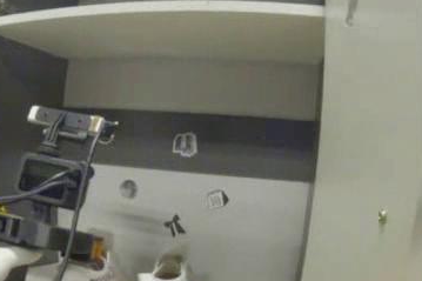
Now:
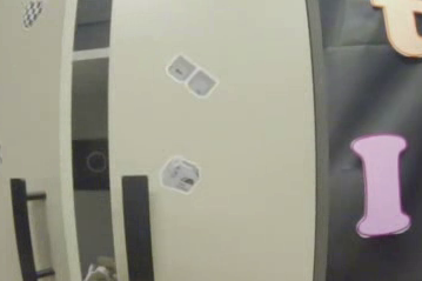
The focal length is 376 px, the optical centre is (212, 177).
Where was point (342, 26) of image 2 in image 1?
hidden
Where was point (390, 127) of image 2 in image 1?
out of view
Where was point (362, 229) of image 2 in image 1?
hidden
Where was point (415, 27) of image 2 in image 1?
out of view
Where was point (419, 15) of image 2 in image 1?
out of view
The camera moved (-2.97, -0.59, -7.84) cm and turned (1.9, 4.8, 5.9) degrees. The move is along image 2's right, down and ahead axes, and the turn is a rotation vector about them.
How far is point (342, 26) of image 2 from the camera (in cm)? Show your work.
In image 1: hidden, so can't triangulate
Depth by eye: about 102.3 cm
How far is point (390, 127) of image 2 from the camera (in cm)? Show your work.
In image 1: out of view, so can't triangulate
Depth by eye: about 100.8 cm
